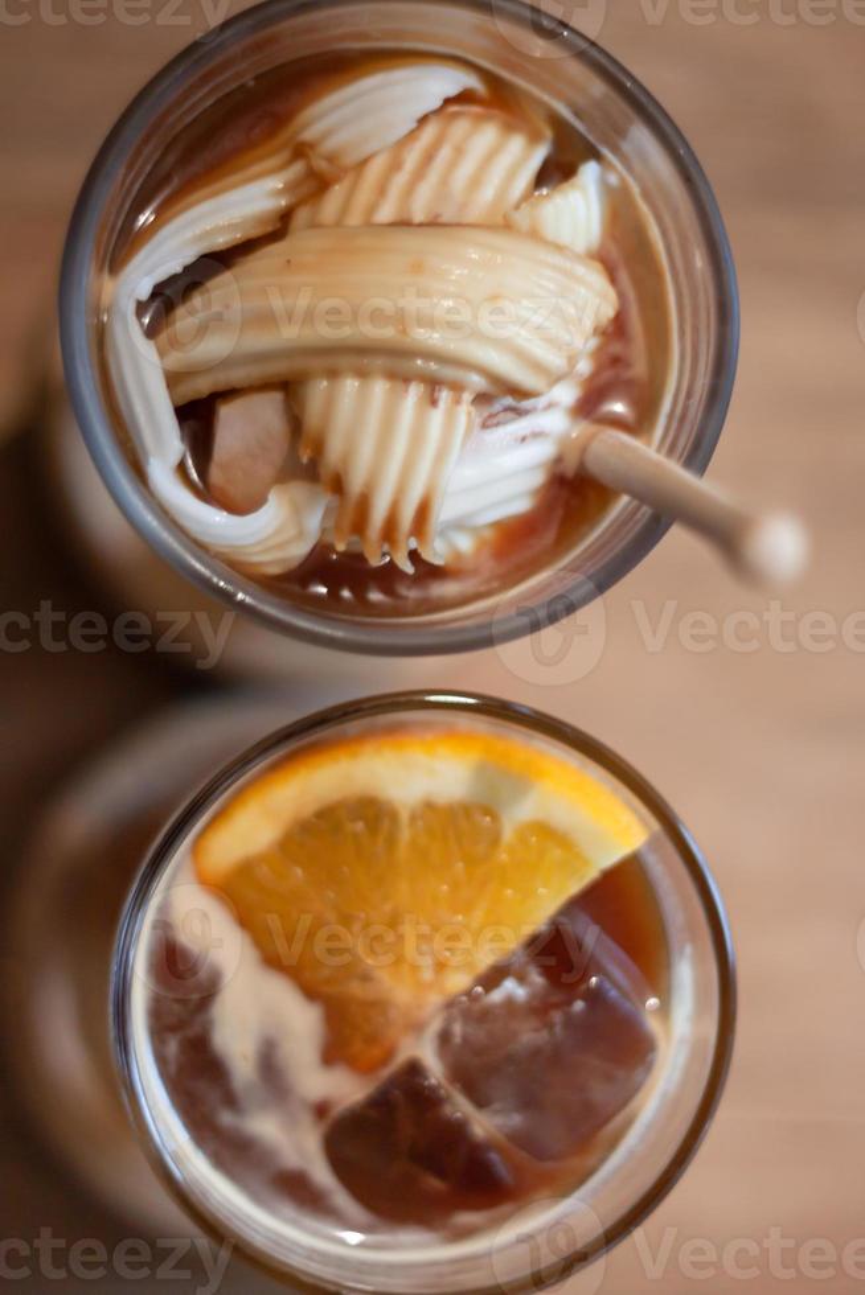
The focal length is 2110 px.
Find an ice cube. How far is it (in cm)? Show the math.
Pixel: (552, 1039)
Edge pixels: (509, 1139), (597, 928)
Size in pixels = √((597 − 509)² + (1139 − 928)²) = 229 px
Real size ≈ 2.9 cm
Distance from the camera = focal length × real size ÷ size in pixels = 2110 × 2.9 ÷ 229 = 26.7 cm
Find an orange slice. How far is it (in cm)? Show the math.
Pixel: (408, 868)
Edge pixels: (237, 916), (626, 805)
Size in pixels = √((626 − 237)² + (916 − 805)²) = 405 px
Real size ≈ 5.0 cm
Distance from the camera = focal length × real size ÷ size in pixels = 2110 × 5.0 ÷ 405 = 26.0 cm
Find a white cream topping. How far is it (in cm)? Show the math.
Pixel: (385, 455)
Edge pixels: (282, 570), (468, 74)
Size in pixels = √((468 − 282)² + (570 − 74)²) = 530 px
Real size ≈ 6.1 cm
Distance from the camera = focal length × real size ÷ size in pixels = 2110 × 6.1 ÷ 530 = 24.3 cm
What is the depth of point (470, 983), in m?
0.260
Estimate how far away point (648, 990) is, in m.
0.265
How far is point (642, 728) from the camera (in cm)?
28.0
